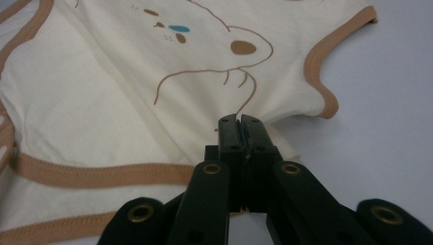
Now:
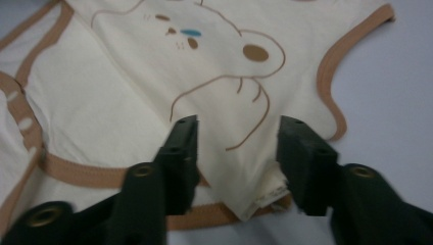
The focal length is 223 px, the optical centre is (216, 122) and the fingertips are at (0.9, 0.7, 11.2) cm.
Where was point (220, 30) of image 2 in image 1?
[208, 25]
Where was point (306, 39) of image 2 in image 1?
[294, 33]
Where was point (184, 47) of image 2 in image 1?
[172, 40]
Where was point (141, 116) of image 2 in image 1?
[121, 114]
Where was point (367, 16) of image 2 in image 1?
[351, 17]
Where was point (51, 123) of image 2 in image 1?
[25, 121]
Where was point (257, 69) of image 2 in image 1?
[245, 61]
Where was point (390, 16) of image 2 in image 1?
[373, 18]
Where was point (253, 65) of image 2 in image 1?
[241, 58]
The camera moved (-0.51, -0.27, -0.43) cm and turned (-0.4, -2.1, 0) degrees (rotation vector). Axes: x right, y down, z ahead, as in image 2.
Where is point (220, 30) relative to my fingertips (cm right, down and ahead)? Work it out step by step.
Same point in image 1: (208, 25)
Lens distortion: small
Without the rotation = (208, 25) rotated by (0.4, 2.1, 0) degrees = (216, 23)
Disparity in y = 23 - 30 = -7 px, too small to triangulate
Depth by eye ≈ 19.0 cm
Right of the camera = (x - centre x) · depth / focal length = (220 - 216) · 19.0 / 223 = 0.3 cm
Down from the camera = (y - centre y) · depth / focal length = (30 - 122) · 19.0 / 223 = -7.8 cm
From the fingertips = (right, down, depth) - fingertips = (0.3, -7.8, 19.0) - (0.9, 0.7, 11.2) = (-0.6, -8.5, 7.8) cm
Is that point where the fingertips would close? no
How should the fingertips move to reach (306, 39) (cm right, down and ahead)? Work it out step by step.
Same point in image 1: (294, 33)
Lens distortion: small
Without the rotation = (294, 33) rotated by (0.4, 2.1, 0) degrees = (304, 30)
Disparity in y = 30 - 39 = -9 px, too small to triangulate
Depth by eye ≈ 18.2 cm
Right of the camera ≈ 7.5 cm
Down from the camera ≈ -6.8 cm
From the fingertips = (right, down, depth) - fingertips = (7.5, -6.8, 18.2) - (0.9, 0.7, 11.2) = (6.6, -7.5, 7.0) cm
Is that point where the fingertips would close? no
